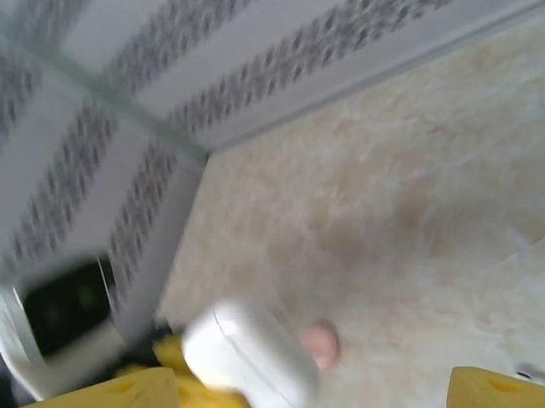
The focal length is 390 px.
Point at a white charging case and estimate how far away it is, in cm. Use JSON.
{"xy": [238, 350], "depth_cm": 15.4}
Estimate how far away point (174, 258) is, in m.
0.81
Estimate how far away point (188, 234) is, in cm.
73.6
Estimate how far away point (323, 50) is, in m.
0.56
